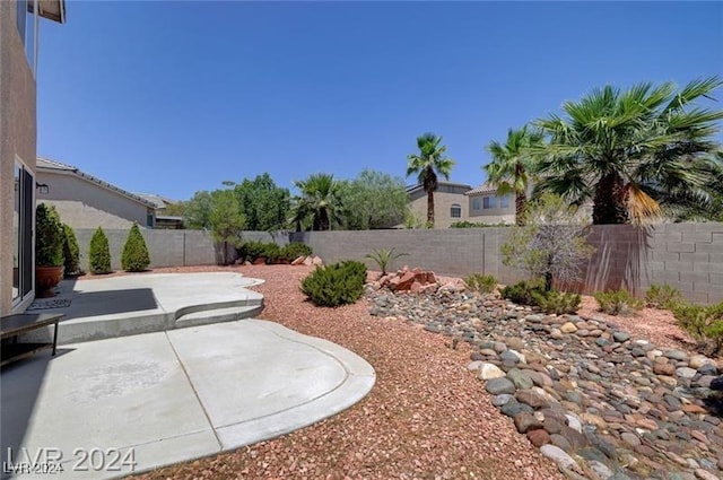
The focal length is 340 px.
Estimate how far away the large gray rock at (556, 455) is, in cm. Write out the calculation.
Opposite edges: (541, 446), (577, 467)
Actual size: about 34.4 cm
Size in the image = sqrt((577 - 541)^2 + (467 - 446)^2) = 42 px
Distance = focal length * actual size / size in the image = 340 * 34.4 / 42 = 278.5 cm
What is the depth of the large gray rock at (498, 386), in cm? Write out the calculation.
Opposite edges: (484, 387), (514, 385)
Actual size: about 32.9 cm
Size in the image = sqrt((514 - 484)^2 + (387 - 385)^2) = 30 px
Distance = focal length * actual size / size in the image = 340 * 32.9 / 30 = 372.9 cm
